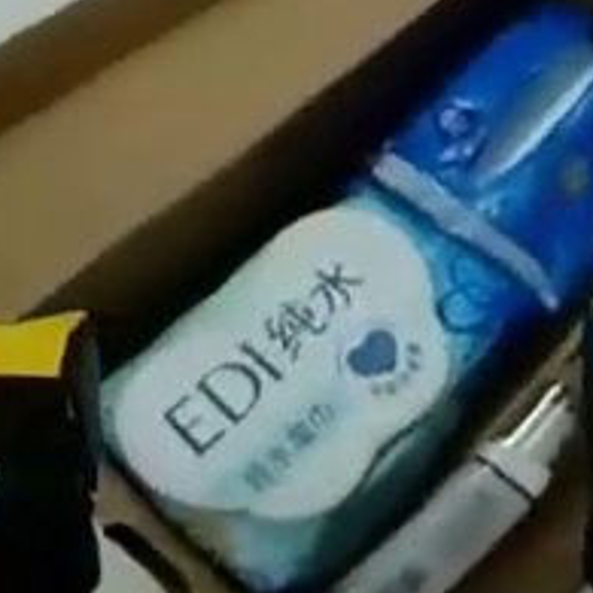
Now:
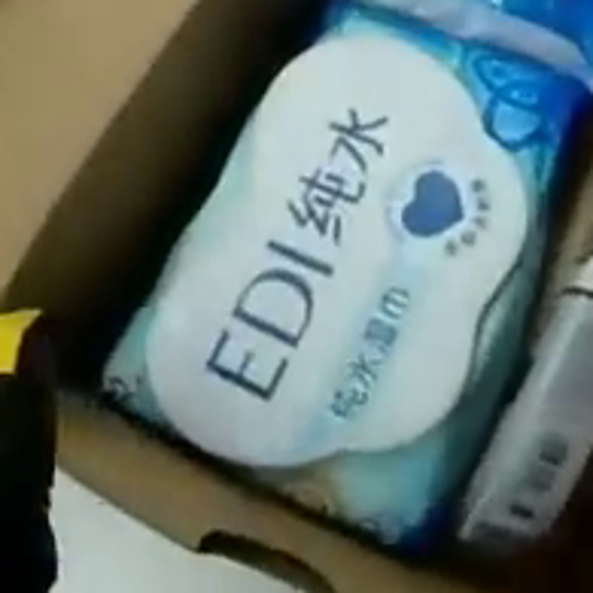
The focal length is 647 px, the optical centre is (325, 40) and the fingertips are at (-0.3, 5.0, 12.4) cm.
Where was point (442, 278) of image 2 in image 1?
[361, 409]
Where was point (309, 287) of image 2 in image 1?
[260, 383]
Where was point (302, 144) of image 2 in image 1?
[292, 279]
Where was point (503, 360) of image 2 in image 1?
[394, 489]
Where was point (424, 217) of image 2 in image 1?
[364, 360]
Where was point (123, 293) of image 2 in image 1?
[118, 346]
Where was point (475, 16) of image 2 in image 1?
[464, 220]
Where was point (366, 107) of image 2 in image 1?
[349, 266]
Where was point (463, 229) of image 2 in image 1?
[390, 379]
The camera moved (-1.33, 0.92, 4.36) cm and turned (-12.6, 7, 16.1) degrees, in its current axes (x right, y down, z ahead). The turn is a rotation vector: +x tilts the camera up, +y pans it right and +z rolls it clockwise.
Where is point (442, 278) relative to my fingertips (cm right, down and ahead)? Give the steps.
Match in image 1: (361, 409)
Lens distortion: too large to triangulate
Depth by eye ≈ 13.7 cm
Right of the camera ≈ 2.6 cm
Down from the camera ≈ 5.4 cm
From the fingertips = (right, down, depth) - fingertips = (2.6, 5.4, 13.7) - (-0.3, 5.0, 12.4) = (2.9, 0.4, 1.3) cm
Would the fingertips close on that exact spot? maybe
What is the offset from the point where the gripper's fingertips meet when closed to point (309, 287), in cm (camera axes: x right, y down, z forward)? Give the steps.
Match in image 1: (260, 383)
Lens distortion: too large to triangulate
Depth by eye ≈ 14.0 cm
Right of the camera ≈ -0.4 cm
Down from the camera ≈ 5.6 cm
From the fingertips = (right, down, depth) - fingertips = (-0.4, 5.6, 14.0) - (-0.3, 5.0, 12.4) = (-0.1, 0.6, 1.6) cm
Would the fingertips close on that exact spot? no
